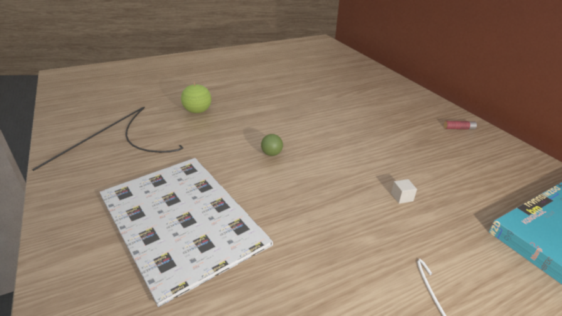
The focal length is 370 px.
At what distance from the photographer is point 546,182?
0.673m

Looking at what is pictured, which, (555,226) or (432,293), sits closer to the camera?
(432,293)

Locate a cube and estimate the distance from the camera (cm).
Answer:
(403,191), 60.0 cm

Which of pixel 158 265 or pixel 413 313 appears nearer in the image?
pixel 413 313

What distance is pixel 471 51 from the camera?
0.902 metres

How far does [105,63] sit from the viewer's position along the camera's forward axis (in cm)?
108.1

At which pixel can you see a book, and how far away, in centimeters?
[182,228], 54.4 centimeters

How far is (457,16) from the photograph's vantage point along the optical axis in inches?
36.03

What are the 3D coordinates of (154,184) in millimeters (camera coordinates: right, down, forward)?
(-213, 45, 624)

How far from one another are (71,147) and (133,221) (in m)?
0.276

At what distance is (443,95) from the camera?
3.312 feet

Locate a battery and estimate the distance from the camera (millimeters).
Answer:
(460, 125), 809 millimeters

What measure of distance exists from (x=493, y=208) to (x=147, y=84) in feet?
2.736

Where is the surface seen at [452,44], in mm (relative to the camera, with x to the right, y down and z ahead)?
(438, -289, 947)

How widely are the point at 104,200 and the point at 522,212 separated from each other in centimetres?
64.9

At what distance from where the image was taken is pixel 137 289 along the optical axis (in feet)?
1.537

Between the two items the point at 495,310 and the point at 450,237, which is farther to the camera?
the point at 450,237

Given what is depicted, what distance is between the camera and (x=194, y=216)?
564mm

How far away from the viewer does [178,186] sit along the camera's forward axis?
24.46 inches

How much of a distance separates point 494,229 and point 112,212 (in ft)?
1.896
